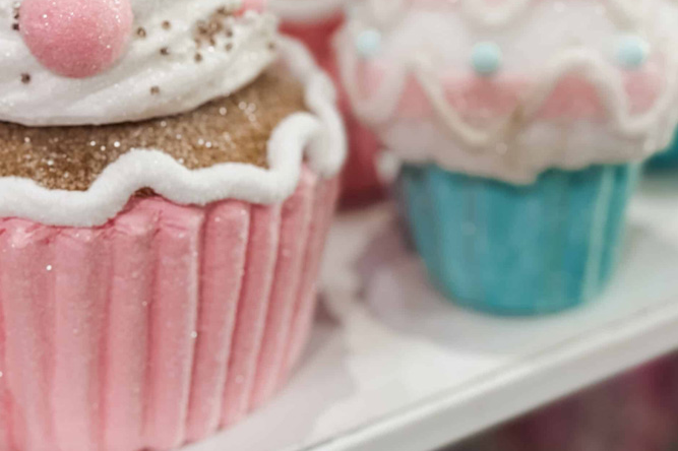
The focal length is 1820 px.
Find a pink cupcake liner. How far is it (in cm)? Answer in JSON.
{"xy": [96, 320], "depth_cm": 38.8}
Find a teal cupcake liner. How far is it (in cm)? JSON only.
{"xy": [517, 236], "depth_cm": 45.1}
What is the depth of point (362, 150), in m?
0.514
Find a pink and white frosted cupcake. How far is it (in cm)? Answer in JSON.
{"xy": [84, 144], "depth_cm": 38.6}
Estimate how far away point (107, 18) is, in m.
0.374
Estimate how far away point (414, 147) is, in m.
0.442
